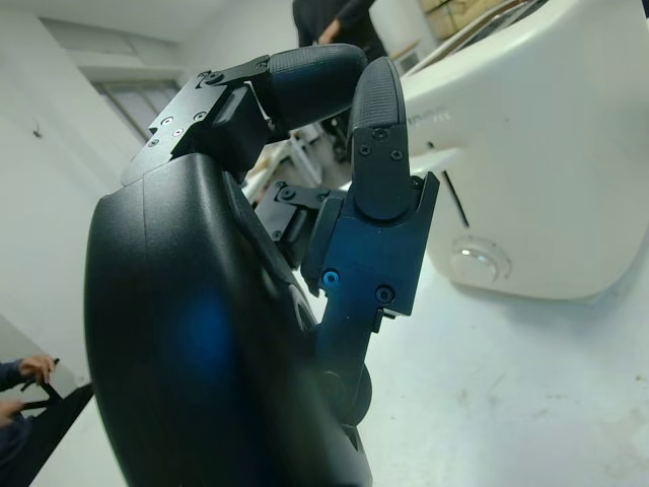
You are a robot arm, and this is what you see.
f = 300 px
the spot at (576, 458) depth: 137 millimeters.
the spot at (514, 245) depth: 181 millimeters.
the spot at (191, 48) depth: 3217 millimeters.
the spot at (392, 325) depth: 266 millimeters.
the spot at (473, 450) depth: 163 millimeters.
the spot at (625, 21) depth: 126 millimeters.
